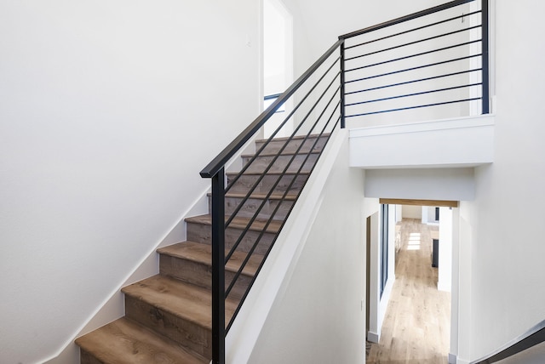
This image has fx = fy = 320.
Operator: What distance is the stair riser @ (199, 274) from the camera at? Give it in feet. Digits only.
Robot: 9.5
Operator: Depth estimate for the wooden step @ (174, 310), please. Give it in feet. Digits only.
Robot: 8.2
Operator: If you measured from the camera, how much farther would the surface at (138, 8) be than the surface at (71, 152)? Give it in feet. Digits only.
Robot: 1.6
